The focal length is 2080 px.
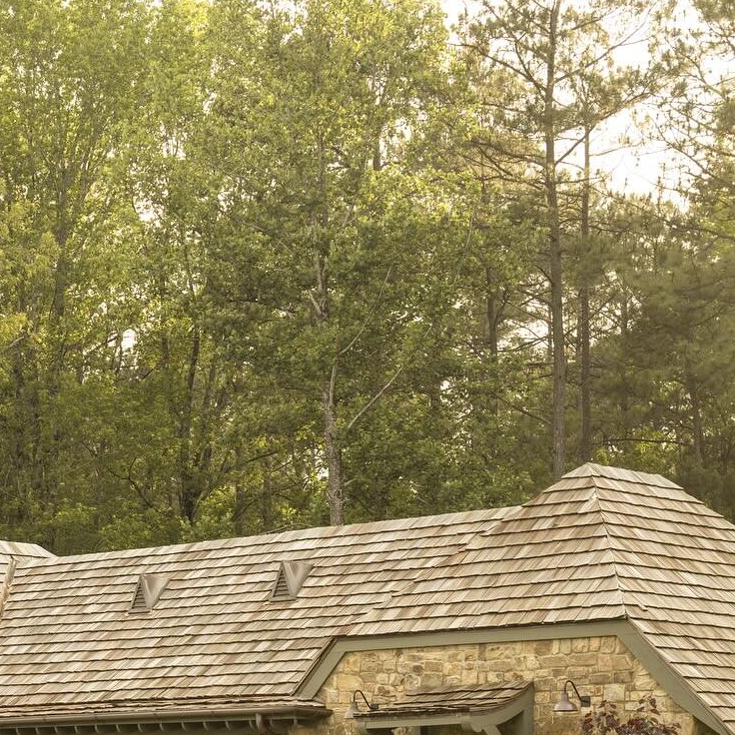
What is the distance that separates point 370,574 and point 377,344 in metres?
15.0

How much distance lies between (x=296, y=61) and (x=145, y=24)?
9115 mm

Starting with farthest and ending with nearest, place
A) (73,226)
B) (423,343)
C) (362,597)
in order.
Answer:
(73,226), (423,343), (362,597)

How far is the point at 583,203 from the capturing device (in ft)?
135

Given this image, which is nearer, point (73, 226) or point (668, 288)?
point (668, 288)

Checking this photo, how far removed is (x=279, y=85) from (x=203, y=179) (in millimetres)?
2413

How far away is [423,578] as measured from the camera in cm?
2303

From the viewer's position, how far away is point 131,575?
1126 inches

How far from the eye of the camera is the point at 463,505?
38.1 metres

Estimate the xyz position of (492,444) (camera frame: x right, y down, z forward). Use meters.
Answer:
(2.40, 1.48, 39.97)

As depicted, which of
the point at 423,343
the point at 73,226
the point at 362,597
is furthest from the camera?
the point at 73,226

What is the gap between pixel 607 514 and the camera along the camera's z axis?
22312 millimetres

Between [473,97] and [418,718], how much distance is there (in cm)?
2225

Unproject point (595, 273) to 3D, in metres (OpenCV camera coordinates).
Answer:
(4.45, -1.84, 40.80)

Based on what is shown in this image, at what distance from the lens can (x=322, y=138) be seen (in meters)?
40.5

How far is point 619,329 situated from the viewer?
142ft

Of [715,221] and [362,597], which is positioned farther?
[715,221]

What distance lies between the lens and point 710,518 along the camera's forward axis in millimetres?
24148

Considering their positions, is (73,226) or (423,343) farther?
(73,226)

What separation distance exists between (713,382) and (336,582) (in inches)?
695

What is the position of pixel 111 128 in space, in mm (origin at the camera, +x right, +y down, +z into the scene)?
(-5890, -5499, 47888)

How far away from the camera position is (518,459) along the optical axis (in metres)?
42.9

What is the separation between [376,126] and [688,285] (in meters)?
7.01
